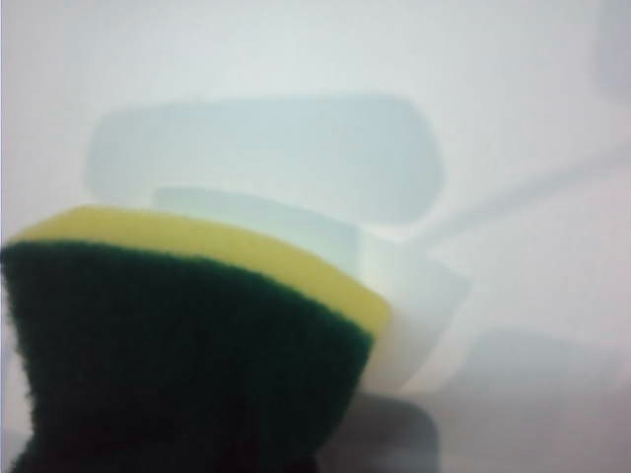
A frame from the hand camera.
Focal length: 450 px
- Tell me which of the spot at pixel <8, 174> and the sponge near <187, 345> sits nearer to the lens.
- That would be the sponge near <187, 345>.
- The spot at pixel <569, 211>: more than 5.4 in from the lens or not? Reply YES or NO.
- NO.
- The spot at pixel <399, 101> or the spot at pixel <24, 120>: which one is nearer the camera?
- Looks like the spot at pixel <399, 101>.
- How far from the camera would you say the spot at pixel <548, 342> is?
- Depth: 3.3 in.
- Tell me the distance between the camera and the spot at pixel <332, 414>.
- Maybe 3.2 in.
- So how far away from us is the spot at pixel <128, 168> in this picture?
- Maybe 4.3 in.
